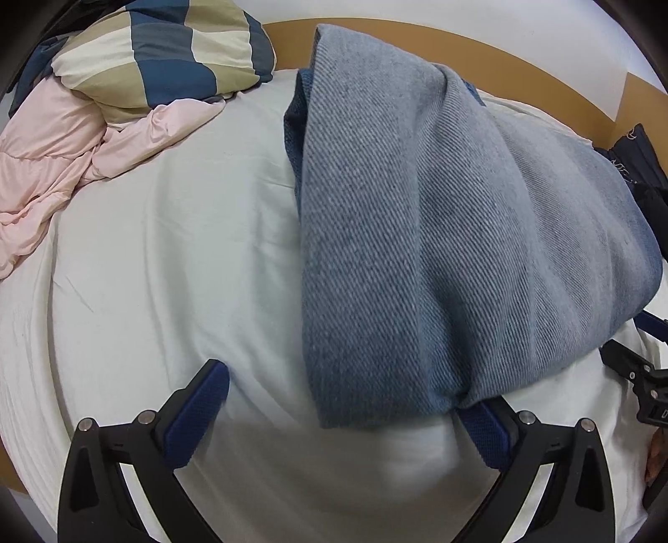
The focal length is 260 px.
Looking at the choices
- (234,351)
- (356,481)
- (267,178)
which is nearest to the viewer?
(356,481)

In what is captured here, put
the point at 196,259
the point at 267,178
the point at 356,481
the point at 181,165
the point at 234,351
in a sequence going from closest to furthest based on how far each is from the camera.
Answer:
1. the point at 356,481
2. the point at 234,351
3. the point at 196,259
4. the point at 267,178
5. the point at 181,165

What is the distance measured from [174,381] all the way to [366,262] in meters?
0.108

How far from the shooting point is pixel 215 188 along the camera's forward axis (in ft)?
0.644

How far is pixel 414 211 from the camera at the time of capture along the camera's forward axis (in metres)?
0.062

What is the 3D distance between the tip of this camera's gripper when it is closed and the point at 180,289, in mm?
97

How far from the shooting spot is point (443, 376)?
7.2 cm

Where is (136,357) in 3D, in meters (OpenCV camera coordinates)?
(-0.110, 0.040, 0.107)

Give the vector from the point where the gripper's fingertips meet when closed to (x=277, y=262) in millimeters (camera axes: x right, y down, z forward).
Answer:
(-33, -48, 14)

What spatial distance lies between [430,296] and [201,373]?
9.0cm

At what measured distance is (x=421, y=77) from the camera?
62mm

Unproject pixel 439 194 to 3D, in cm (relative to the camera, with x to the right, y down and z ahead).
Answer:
(2.9, -2.5, 6.3)

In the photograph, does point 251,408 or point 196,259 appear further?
point 196,259

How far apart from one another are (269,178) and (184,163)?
138 mm

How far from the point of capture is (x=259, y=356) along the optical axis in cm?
11.2

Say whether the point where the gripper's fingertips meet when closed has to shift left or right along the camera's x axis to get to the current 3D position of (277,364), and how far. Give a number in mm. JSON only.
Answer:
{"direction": "left", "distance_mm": 26}

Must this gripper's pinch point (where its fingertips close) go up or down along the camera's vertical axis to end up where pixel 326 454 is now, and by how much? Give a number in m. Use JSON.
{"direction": "down", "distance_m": 0.033}

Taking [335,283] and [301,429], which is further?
[301,429]

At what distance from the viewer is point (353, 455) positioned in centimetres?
8.7

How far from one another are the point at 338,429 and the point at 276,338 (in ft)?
0.166

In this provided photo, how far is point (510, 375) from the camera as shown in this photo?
6.6cm

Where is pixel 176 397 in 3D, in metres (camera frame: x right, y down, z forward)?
(-0.058, 0.041, 0.074)

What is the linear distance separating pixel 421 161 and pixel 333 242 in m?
0.035

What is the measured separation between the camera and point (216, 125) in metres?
0.316

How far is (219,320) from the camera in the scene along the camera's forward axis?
0.122 metres

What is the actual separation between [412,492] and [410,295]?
83 millimetres
